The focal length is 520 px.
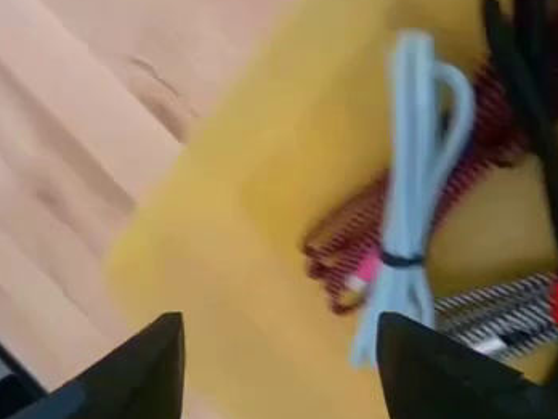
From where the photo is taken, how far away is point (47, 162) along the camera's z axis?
0.808ft

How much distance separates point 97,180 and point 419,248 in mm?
153

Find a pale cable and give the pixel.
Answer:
(411, 191)

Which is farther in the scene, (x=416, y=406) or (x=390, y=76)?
(x=390, y=76)

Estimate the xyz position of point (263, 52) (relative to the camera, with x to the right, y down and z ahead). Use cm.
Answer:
(-0.6, -5.2, 17.8)

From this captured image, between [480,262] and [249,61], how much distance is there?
0.102m

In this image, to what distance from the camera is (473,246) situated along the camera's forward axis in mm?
173

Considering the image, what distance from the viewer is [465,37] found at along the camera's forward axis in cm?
15.1

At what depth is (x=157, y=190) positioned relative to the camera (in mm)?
223

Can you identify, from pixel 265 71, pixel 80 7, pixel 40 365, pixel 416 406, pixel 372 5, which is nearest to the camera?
pixel 416 406

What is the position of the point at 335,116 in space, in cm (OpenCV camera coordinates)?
(1.8, -3.0, 17.6)

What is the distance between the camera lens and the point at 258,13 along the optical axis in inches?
6.81

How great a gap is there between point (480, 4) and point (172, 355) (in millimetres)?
122

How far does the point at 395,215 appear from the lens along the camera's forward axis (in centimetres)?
15.0

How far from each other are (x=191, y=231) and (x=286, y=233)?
0.046 m

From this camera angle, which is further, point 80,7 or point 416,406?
point 80,7

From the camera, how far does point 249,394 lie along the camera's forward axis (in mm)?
253

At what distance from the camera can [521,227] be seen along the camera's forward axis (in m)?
0.165
